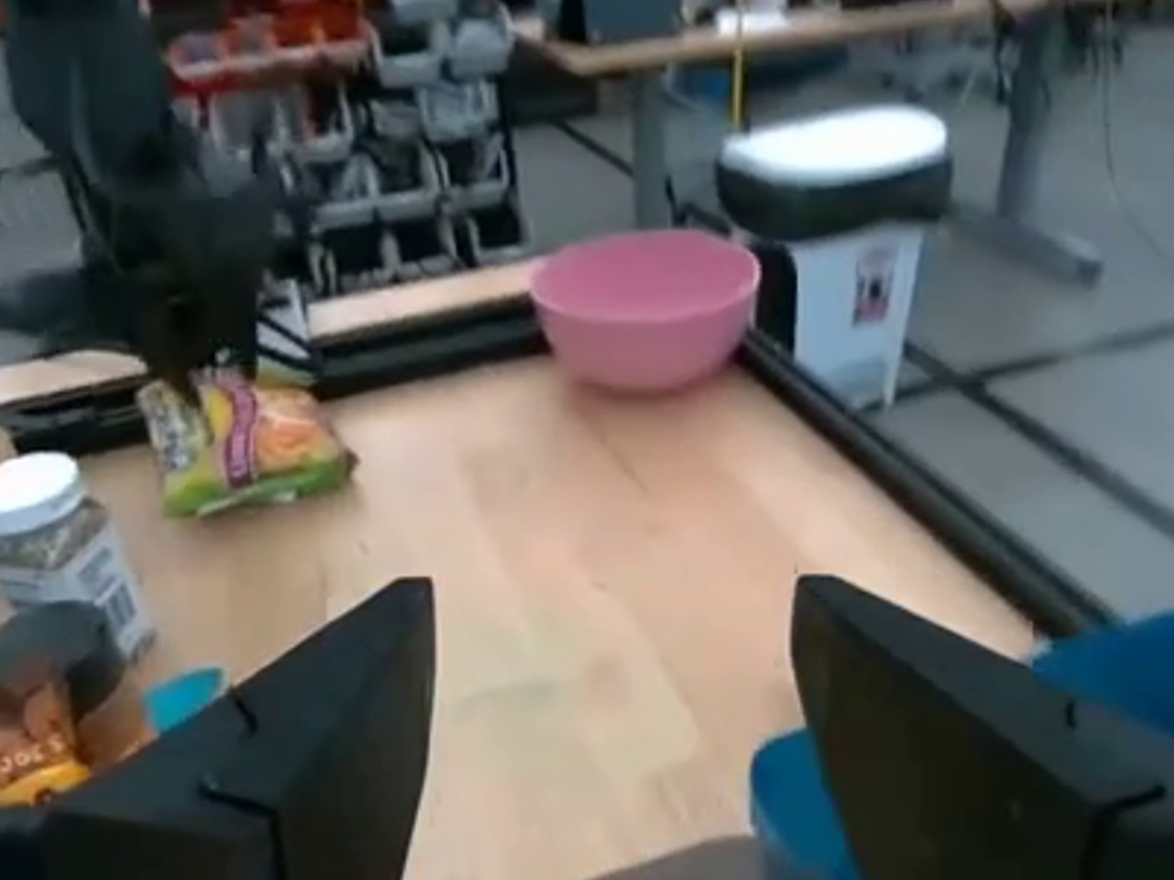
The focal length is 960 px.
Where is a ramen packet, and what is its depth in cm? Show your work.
Location: (251, 448)
Endpoints: (155, 452), (327, 425)
Span in the image = √((327 - 155)² + (452 - 425)²) = 174 px
True span ≈ 10.0 cm
Depth = focal length · true span / span in the image = 960 · 10.0 / 174 = 55.2 cm
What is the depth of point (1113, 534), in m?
1.728
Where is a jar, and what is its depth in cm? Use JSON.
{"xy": [54, 545], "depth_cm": 40.7}
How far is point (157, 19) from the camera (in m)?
2.027
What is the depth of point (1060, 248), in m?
2.669
